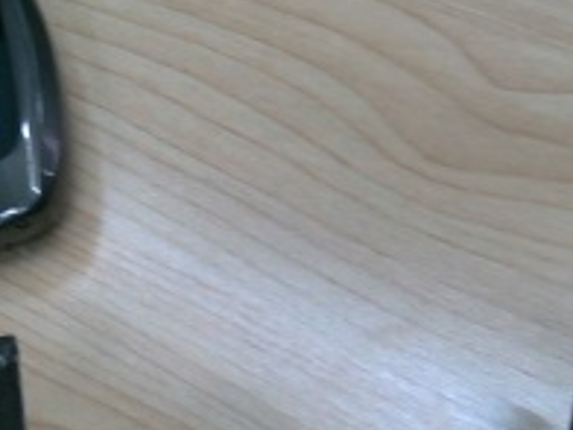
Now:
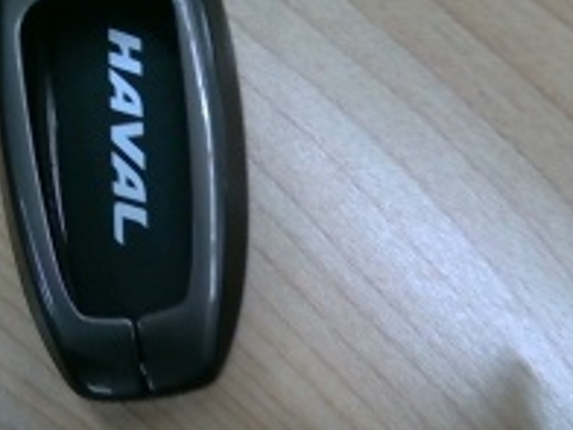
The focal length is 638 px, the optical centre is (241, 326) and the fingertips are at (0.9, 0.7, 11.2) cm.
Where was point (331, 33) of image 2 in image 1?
[127, 16]
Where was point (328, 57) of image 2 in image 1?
[128, 29]
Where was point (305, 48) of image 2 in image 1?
[110, 28]
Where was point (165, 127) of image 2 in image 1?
[3, 77]
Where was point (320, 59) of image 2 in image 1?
[122, 32]
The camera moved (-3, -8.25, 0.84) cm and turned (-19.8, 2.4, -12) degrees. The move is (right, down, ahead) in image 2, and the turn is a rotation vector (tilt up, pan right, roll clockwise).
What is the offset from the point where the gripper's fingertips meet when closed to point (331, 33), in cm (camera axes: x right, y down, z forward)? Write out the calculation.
Same point in image 1: (127, 16)
Lens distortion: small
With the camera's turn undone = (127, 16) rotated by (19.8, -2.4, 12) degrees = (177, -360)
Parallax in y = -360 − 33 = -393 px
Pixels from centre = -360 − 326 = -686 px
Depth = (focal length × move down − pixels from centre × move ahead) / parallax = (638 × (-8.25) − (-686) × 0.84) / (-393) = (-5263.5 − (-576.24)) / (-393) = -4687.26 / (-393) = 11.9 cm
Right of the camera = (x − centre x) × depth / focal length = (331 − 241) × 11.9 / 638 = 1.7 cm
Down from the camera = (y − centre y) × depth / focal length = (33 − 326) × 11.9 / 638 = -5.5 cm
Offset = (right, down, depth) − fingertips = (1.7, -5.5, 11.9) − (0.9, 0.7, 11.2) = (0.8, -6.2, 0.7) cm
Between the fingers? no
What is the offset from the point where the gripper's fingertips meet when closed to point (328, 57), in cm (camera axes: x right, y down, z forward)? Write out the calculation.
Same point in image 1: (128, 29)
Lens distortion: small
With the camera's turn undone = (128, 29) rotated by (19.8, -2.4, 12) degrees = (175, -338)
Parallax in y = -338 − 57 = -395 px
Pixels from centre = -338 − 326 = -664 px
Depth = (focal length × move down − pixels from centre × move ahead) / parallax = (638 × (-8.25) − (-664) × 0.84) / (-395) = (-5263.5 − (-557.76)) / (-395) = -4705.74 / (-395) = 11.9 cm
Right of the camera = (x − centre x) × depth / focal length = (328 − 241) × 11.9 / 638 = 1.6 cm
Down from the camera = (y − centre y) × depth / focal length = (57 − 326) × 11.9 / 638 = -5.0 cm
Offset = (right, down, depth) − fingertips = (1.6, -5.0, 11.9) − (0.9, 0.7, 11.2) = (0.7, -5.7, 0.7) cm
Between the fingers? no
